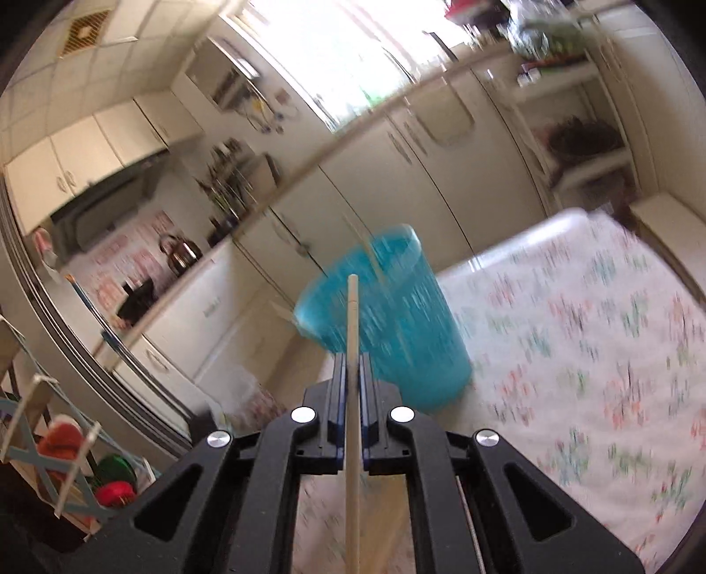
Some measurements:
point x=299, y=145 depth value: 150.5 cm
distant one of point x=193, y=389, point x=312, y=349: point x=312, y=349
point x=371, y=482-to-point x=470, y=93 depth gap: 43.4 cm
dist point x=312, y=349 to the blurred basket seen at x=397, y=327: 136.8 cm
point x=237, y=339 z-depth: 132.4 cm
Euclidean point x=237, y=339–point x=299, y=145: 122.5 cm
